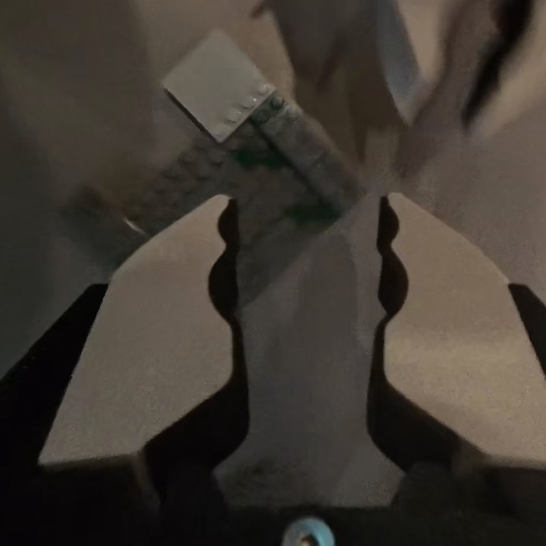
Estimate the distance from the camera to point (342, 367). (Unit: centimetres)

20.8cm.

How much is the distance from point (273, 387) to point (95, 180)? (Unit: centimetres)

11.7cm.

Which is nearest the camera out of point (488, 239) and point (236, 441)?

Point (236, 441).

Which is the far one, point (532, 130) or point (173, 266)?

Point (532, 130).

So how far away from us is point (273, 387) in this picture? (Unit: centimetres)

20.8cm.

how far between point (342, 367) and point (173, 266)
(Unit: centimetres)

12.8cm.

Can you tell how far point (95, 180) is from the camera? (Unit: centimetres)

19.0cm.

